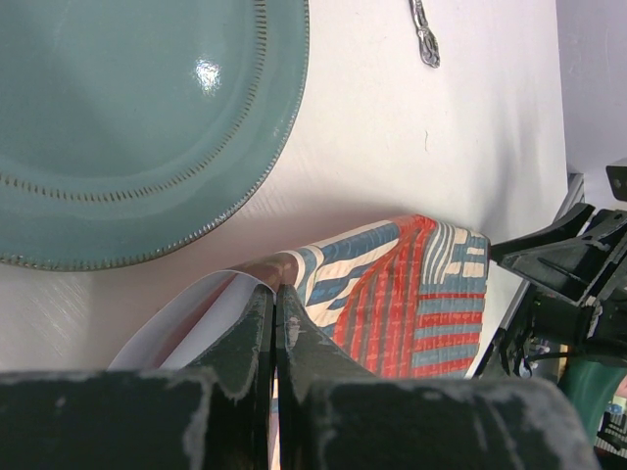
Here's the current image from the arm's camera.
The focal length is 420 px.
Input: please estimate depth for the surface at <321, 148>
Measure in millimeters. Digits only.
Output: 277
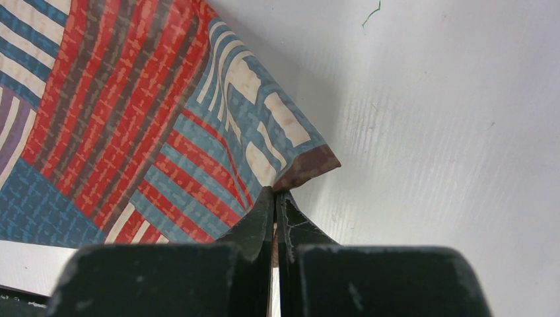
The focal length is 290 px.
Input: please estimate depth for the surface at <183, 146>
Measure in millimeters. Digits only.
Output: 212
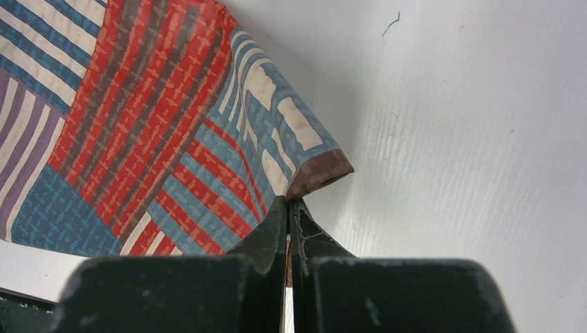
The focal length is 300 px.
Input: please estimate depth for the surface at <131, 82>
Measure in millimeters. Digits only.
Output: 225
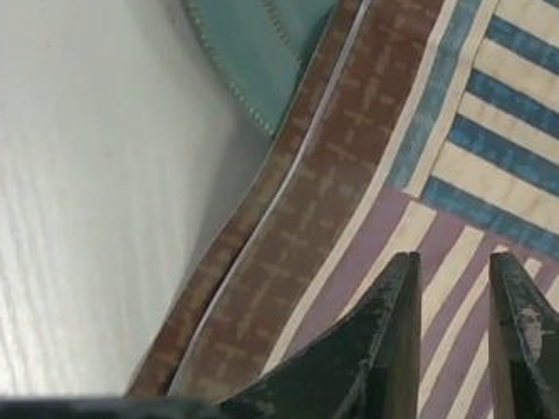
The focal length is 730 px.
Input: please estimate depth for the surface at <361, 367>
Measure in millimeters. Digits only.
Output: 86
